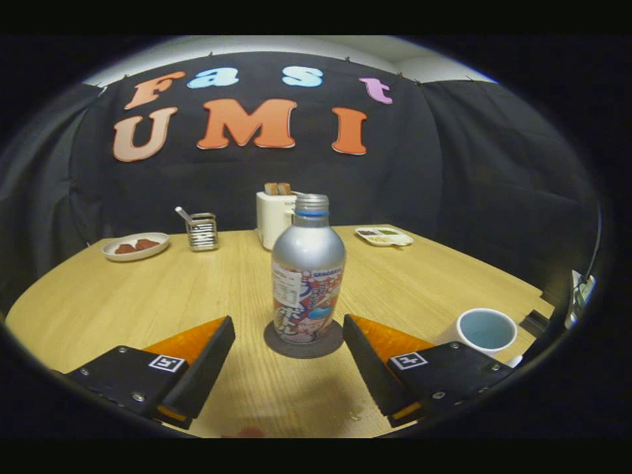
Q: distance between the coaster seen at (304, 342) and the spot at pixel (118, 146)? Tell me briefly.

Close to 93.4 centimetres.

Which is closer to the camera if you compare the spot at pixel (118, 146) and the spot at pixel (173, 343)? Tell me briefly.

The spot at pixel (173, 343), it seems.

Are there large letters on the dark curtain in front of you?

Yes, there are.

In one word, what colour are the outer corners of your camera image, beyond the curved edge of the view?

Black

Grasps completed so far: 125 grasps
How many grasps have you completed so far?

I have completed 125 grasps so far.

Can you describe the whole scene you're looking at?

I'm looking through a wide-angle lens at a light wooden table, with a silver bottle standing between my two gripper fingers. Further back are a plate of food, a metal container, a white toaster with bread and a pale tray, and a light blue cup is on the right. Behind the table hangs a dark curtain with colourful letters on it.

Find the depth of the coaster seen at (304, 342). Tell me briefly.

Around 20.9 centimetres.

